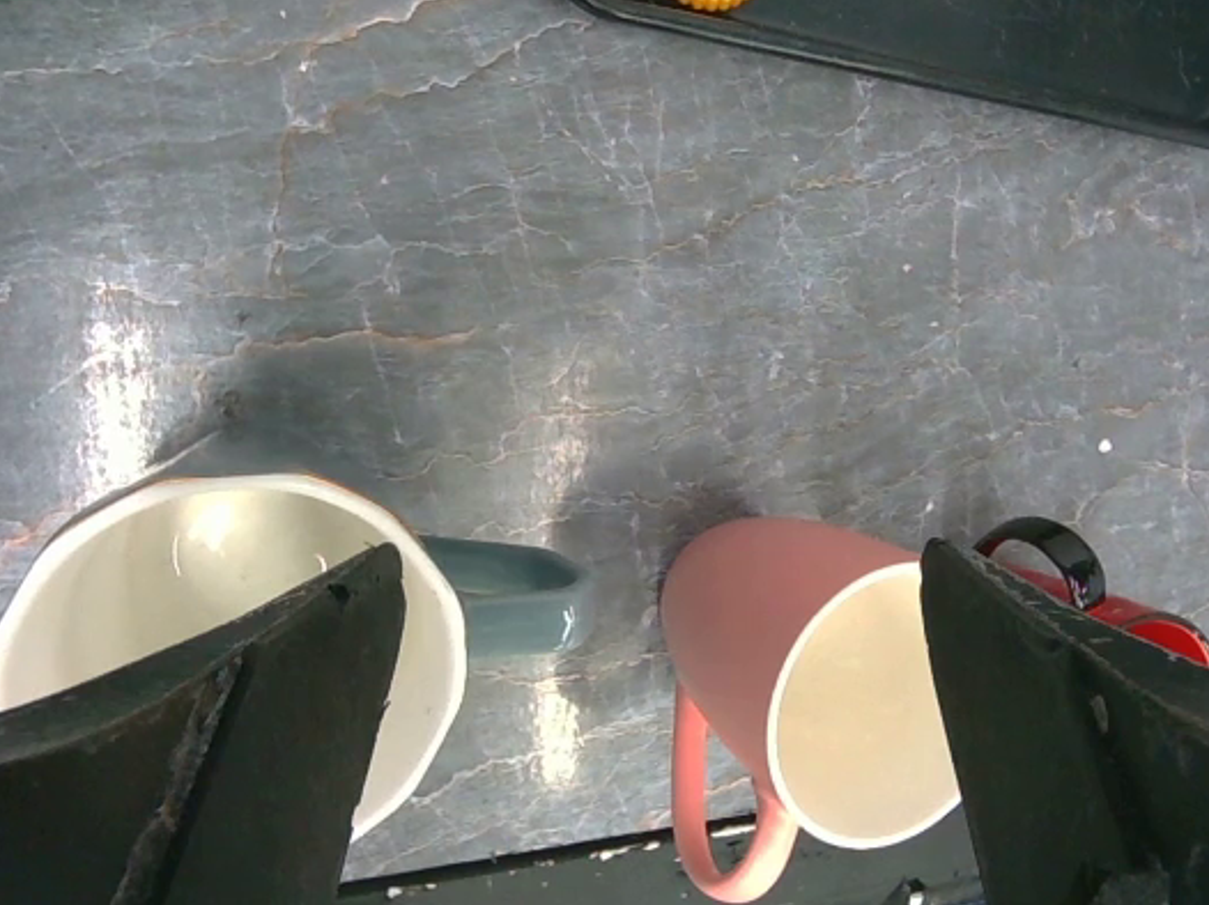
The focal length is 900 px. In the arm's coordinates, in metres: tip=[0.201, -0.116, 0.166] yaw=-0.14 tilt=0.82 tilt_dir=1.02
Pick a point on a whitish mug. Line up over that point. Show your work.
Whitish mug: at (178, 591)
Where the gripper would land: (472, 455)
Gap right in the image ~ -0.088 m
Gap up in the image ~ -0.037 m
Image right, in the arm's axes = (cos(yaw), sin(yaw)) = (cos(-0.14), sin(-0.14)) = (0.990, -0.140)
Image up, in the arm's axes = (-sin(yaw), cos(yaw)) = (0.140, 0.990)
Move = gap right * image right + gap up * image up = -0.088 * (0.990, -0.140) + (-0.037) * (0.140, 0.990) = (-0.092, -0.024) m
Target = tip + move = (0.201, -0.116) + (-0.092, -0.024) = (0.109, -0.140) m
Distance to move = sqrt((-0.092)**2 + (-0.024)**2) = 0.095 m
Lined up before the move (within 0.02 m)? 0.095 >= 0.02, so no
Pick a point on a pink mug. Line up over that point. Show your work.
Pink mug: at (842, 683)
Where the gripper would land: (472, 455)
Gap right in the image ~ 0.105 m
Gap up in the image ~ -0.073 m
Image right, in the arm's axes = (cos(yaw), sin(yaw)) = (cos(-0.14), sin(-0.14)) = (0.990, -0.140)
Image up, in the arm's axes = (-sin(yaw), cos(yaw)) = (0.140, 0.990)
Move = gap right * image right + gap up * image up = 0.105 * (0.990, -0.140) + (-0.073) * (0.140, 0.990) = (0.094, -0.087) m
Target = tip + move = (0.201, -0.116) + (0.094, -0.087) = (0.295, -0.203) m
Distance to move = sqrt(0.094**2 + (-0.087)**2) = 0.128 m
Lined up before the move (within 0.02 m)? 0.128 >= 0.02, so no
